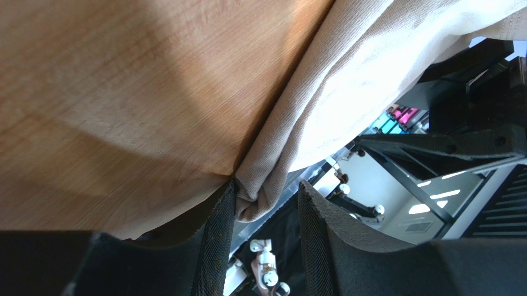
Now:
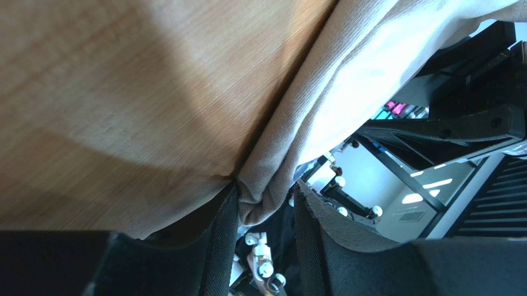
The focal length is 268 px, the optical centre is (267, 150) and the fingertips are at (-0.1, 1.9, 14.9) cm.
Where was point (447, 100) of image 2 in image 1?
[448, 102]
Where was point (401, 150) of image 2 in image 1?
[406, 161]
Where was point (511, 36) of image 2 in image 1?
[510, 47]
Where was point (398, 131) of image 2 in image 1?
[405, 145]
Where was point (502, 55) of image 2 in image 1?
[500, 66]
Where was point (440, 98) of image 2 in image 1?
[441, 101]
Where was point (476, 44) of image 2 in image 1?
[475, 54]
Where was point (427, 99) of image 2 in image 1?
[428, 103]
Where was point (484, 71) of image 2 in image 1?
[483, 80]
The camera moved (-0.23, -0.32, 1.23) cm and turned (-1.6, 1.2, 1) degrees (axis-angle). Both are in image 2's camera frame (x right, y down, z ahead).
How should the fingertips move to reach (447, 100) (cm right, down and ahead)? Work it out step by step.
In image 1: (448, 102)
Lens distortion: small
With the camera's turn undone = (448, 102) rotated by (1.6, -1.2, -1) degrees = (440, 92)
Disparity in y = 92 − 100 = -8 px, too small to triangulate
Depth by eye ≈ 23.8 cm
Right of the camera ≈ 16.2 cm
Down from the camera ≈ -4.5 cm
Offset = (right, down, depth) − fingertips = (16.2, -4.5, 23.8) − (-0.1, 1.9, 14.9) = (16.3, -6.4, 8.9) cm
Between the fingers? no
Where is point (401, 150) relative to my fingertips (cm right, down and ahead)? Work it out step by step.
In image 1: (406, 161)
Lens distortion: small
With the camera's turn undone = (406, 161) rotated by (1.6, -1.2, -1) degrees = (399, 151)
Disparity in x = 399 − 401 = -2 px, too small to triangulate
Depth by eye ≈ 25.9 cm
Right of the camera = (x − centre x) × depth ÷ focal length = (401 − 267) × 25.9 ÷ 268 = 12.9 cm
Down from the camera = (y − centre y) × depth ÷ focal length = (150 − 150) × 25.9 ÷ 268 = 0.0 cm
Offset = (right, down, depth) − fingertips = (12.9, 0.0, 25.9) − (-0.1, 1.9, 14.9) = (13.0, -1.9, 11.0) cm
Between the fingers? no
